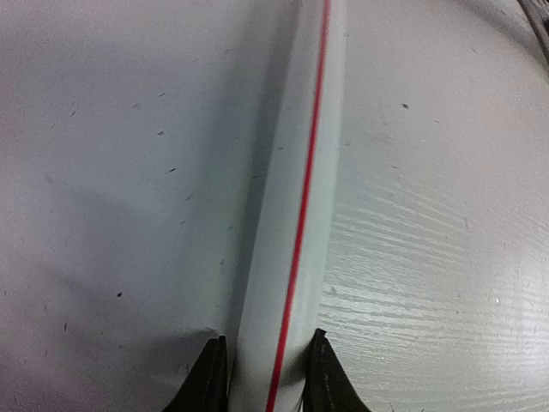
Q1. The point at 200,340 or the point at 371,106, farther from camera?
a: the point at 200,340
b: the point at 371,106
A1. b

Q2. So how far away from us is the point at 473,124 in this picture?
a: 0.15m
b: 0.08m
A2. a

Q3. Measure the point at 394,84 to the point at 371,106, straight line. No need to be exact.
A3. 0.03m

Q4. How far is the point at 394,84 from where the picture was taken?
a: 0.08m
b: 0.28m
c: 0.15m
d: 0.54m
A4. c

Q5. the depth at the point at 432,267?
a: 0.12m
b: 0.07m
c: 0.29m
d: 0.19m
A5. a

